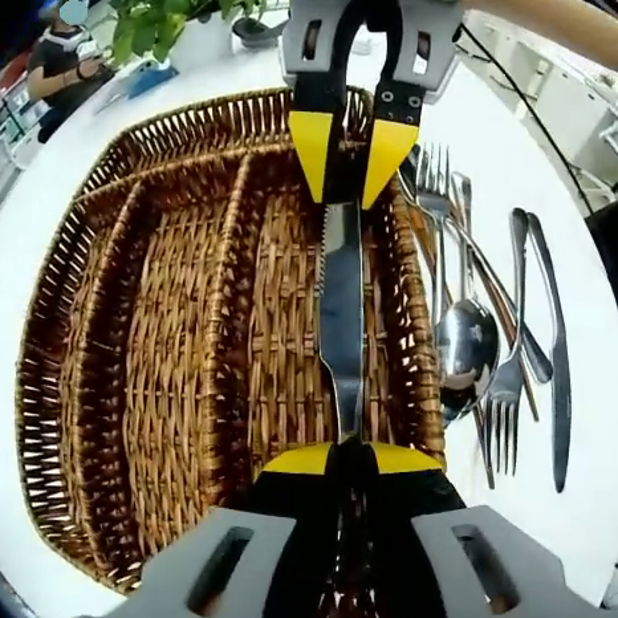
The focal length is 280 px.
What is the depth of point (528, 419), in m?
0.141
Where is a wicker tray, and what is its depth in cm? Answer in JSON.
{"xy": [169, 370], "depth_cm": 13.5}
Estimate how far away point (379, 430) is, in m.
0.134
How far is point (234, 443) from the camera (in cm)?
11.2
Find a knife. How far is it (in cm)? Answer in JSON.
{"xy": [342, 301], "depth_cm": 12.7}
